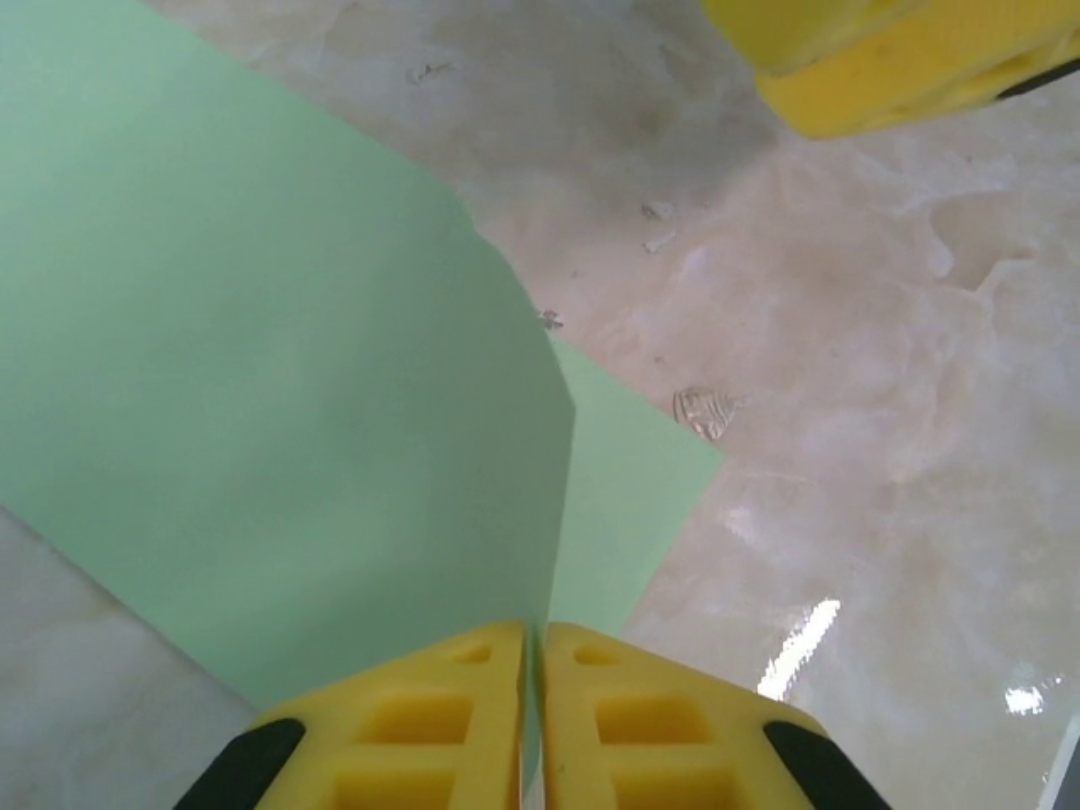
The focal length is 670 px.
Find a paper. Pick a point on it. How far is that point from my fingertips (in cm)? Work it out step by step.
Where the fingertips would meet: at (534, 653), depth ≈ 9.4 cm
Paper: at (287, 412), depth ≈ 13.5 cm
Forward = object depth - fingertip depth = 13.5 - 9.4 = 4.1 cm
Right of the fingertips ≈ -5.0 cm
Down from the fingertips ≈ -3.4 cm
Total distance = sqrt(forward^2 + right^2 + down^2) = sqrt(4.1^2 + (-5.0)^2 + (-3.4)^2) = 7.3 cm
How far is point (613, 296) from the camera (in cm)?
16.1
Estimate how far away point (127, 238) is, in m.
0.142
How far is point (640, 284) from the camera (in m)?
0.164
